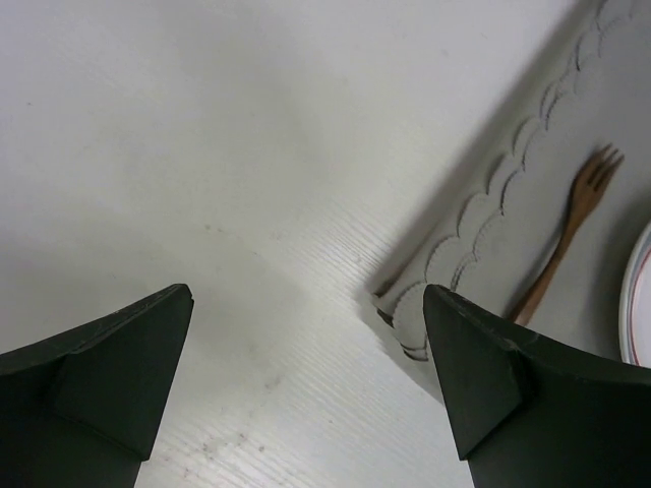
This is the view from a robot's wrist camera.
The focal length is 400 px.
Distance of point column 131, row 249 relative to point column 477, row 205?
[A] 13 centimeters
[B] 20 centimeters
[B]
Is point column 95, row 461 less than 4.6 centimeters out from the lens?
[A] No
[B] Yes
[A]
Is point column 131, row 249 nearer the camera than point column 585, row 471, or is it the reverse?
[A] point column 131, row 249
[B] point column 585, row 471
[B]
